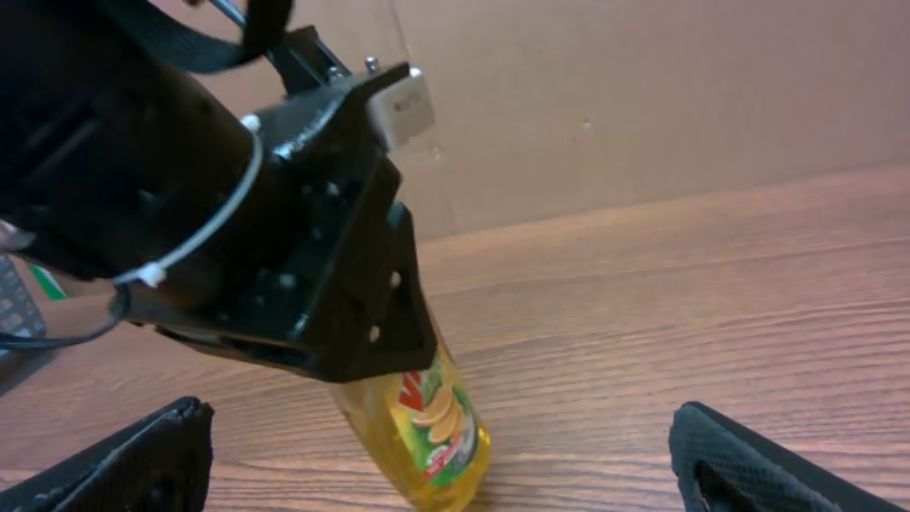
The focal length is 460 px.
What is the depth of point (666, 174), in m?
0.558
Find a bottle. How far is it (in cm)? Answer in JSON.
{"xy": [408, 411], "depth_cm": 19.9}
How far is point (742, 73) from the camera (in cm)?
49.2
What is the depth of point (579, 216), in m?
0.596
